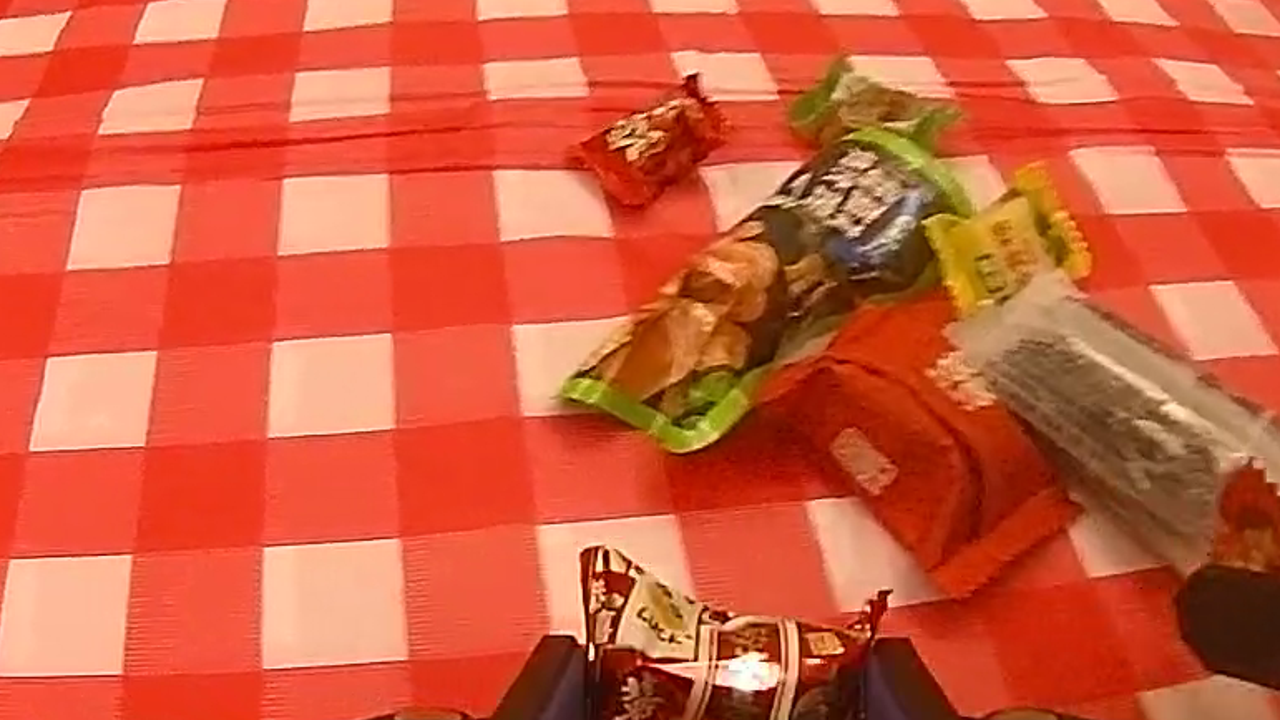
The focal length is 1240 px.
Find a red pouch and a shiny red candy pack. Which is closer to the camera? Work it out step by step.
Red pouch: pixel (887, 403), depth ~ 24.1 cm
Shiny red candy pack: pixel (646, 150), depth ~ 30.4 cm
Depths: 24.1 < 30.4
Closer: red pouch
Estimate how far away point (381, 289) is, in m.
0.279
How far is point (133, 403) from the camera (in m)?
0.248
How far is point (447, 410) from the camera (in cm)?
25.7
